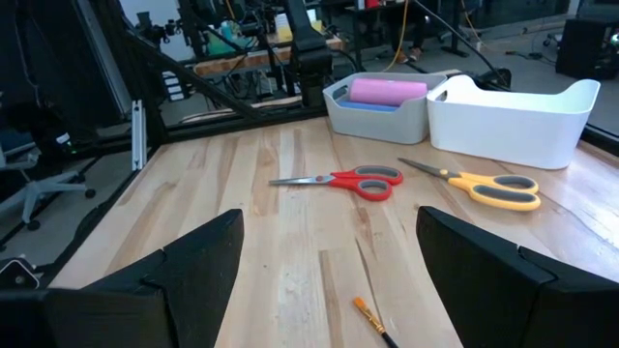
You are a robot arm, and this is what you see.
To avoid the white rectangular plastic bin @ (518, 129), the gripper should sidestep left.
Taking the red scissors as reference, the white rectangular plastic bin @ (518, 129) appears on the right side in the photo.
